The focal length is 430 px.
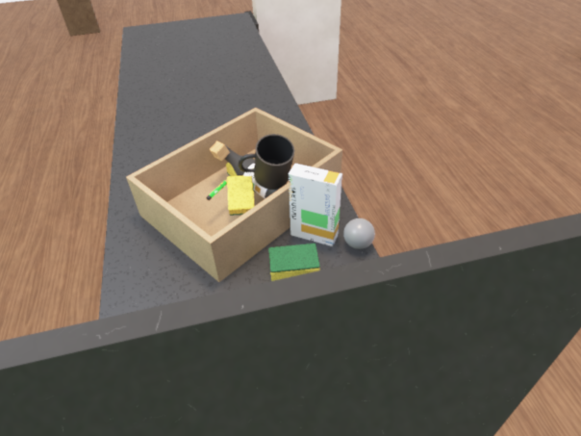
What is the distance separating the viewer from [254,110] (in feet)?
3.782

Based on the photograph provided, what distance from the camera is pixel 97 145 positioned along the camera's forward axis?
2.392m

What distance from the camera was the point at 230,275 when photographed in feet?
2.965

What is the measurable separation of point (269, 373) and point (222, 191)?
2.621ft

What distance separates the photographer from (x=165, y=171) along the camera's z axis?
1.021 m

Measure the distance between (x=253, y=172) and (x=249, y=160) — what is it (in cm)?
4.1

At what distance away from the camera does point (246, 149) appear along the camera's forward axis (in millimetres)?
1199

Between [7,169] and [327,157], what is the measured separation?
2031 millimetres

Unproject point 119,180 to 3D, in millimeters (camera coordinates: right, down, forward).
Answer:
(-458, -101, 1143)

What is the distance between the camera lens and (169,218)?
89.6cm

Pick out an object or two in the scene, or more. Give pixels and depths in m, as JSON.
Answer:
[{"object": "box", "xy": [315, 203], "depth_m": 0.886}, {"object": "mug", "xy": [273, 154], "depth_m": 0.988}, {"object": "sponge", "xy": [292, 261], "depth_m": 0.880}]

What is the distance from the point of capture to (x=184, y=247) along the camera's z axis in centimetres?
93.5

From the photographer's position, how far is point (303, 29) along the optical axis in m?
2.338

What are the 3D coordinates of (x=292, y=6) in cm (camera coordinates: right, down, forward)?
(1.1, -111.8, 224.0)

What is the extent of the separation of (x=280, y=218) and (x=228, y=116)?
1.805 feet

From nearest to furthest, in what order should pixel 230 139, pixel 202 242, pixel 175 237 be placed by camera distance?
pixel 202 242, pixel 175 237, pixel 230 139

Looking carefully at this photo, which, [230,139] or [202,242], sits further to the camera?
[230,139]
